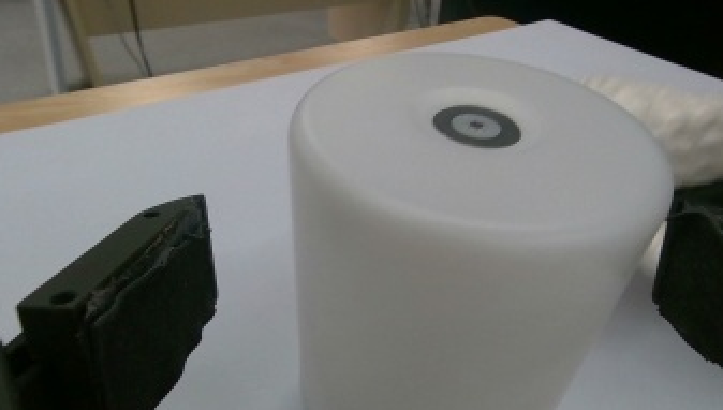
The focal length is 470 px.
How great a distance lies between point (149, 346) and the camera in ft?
0.244

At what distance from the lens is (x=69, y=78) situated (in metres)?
1.574

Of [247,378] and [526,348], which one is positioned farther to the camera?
[247,378]

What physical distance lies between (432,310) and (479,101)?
0.179 ft

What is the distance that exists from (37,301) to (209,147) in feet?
0.858

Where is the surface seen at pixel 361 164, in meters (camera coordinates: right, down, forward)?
(0.000, -0.008, 0.093)

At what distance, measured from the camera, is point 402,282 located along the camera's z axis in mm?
91

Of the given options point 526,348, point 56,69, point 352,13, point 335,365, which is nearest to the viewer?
point 526,348

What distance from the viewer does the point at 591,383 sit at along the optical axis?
7.33 inches

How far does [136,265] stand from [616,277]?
81 mm

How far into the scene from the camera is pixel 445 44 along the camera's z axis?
488 millimetres

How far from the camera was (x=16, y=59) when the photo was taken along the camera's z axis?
2.030m

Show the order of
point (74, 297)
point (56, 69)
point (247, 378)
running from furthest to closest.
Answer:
point (56, 69)
point (247, 378)
point (74, 297)

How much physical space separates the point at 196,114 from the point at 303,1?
4.814 feet

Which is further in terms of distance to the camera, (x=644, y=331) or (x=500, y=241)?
(x=644, y=331)

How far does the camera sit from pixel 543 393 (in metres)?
0.115

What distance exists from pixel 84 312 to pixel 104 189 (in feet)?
0.786

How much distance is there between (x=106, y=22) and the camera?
4.566 ft

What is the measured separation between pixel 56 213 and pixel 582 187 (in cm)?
26.6

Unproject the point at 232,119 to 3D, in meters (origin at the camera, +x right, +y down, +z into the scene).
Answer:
(-0.093, -0.062, 0.342)

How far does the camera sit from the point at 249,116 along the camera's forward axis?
0.345 m

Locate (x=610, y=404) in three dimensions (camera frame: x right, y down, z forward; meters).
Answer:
(0.099, 0.079, 0.179)

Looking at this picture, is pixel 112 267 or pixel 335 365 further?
pixel 335 365
